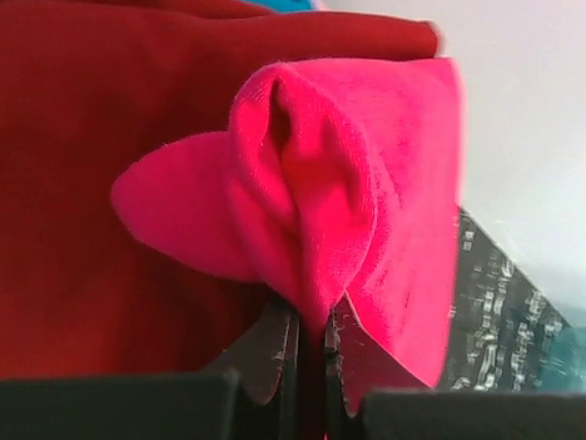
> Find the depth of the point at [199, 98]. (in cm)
about 15.1 cm
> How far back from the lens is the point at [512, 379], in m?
about 0.740 m
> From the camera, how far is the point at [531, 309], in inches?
about 31.1 in
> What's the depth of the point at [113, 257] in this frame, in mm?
about 147 mm
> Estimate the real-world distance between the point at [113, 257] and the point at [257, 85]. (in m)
about 0.071 m
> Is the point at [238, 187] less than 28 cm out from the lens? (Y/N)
Y
